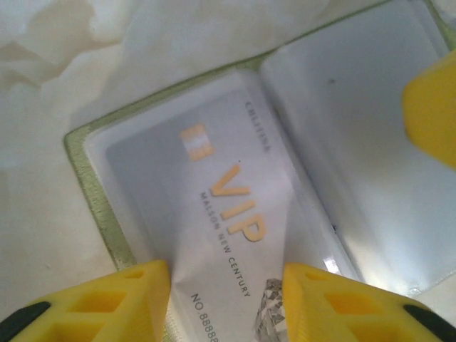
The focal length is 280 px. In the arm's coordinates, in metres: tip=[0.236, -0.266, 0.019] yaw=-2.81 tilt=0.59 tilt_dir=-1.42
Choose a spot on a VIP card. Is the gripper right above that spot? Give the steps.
VIP card: at (214, 185)
Where the gripper would land: (225, 275)
Offset right in the image: about -0.004 m
Offset up in the image: about 0.030 m
Image right, in the arm's axes = (cos(yaw), sin(yaw)) = (cos(-2.81), sin(-2.81)) = (-0.946, -0.326)
Image up, in the arm's axes = (-sin(yaw), cos(yaw)) = (0.326, -0.946)
Move = offset right * image right + offset up * image up = -0.004 * (-0.946, -0.326) + 0.030 * (0.326, -0.946) = (0.014, -0.027) m
Goal = tip + move = (0.236, -0.266) + (0.014, -0.027) = (0.250, -0.293) m
Length of the move = sqrt(0.014^2 + (-0.027)^2) = 0.030 m
Lined up (within 0.02 m)? 0.030 >= 0.02, so no
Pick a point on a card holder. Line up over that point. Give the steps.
Card holder: at (342, 142)
Where the gripper would land: (225, 275)
Offset right in the image: about 0.040 m
Offset up in the image: about 0.045 m
Image right, in the arm's axes = (cos(yaw), sin(yaw)) = (cos(-2.81), sin(-2.81)) = (-0.946, -0.326)
Image up, in the arm's axes = (-sin(yaw), cos(yaw)) = (0.326, -0.946)
Move = offset right * image right + offset up * image up = 0.040 * (-0.946, -0.326) + 0.045 * (0.326, -0.946) = (-0.023, -0.056) m
Goal = tip + move = (0.236, -0.266) + (-0.023, -0.056) = (0.213, -0.322) m
Length of the move = sqrt((-0.023)^2 + (-0.056)^2) = 0.061 m
Lined up already (within 0.02 m)? 0.061 >= 0.02, so no
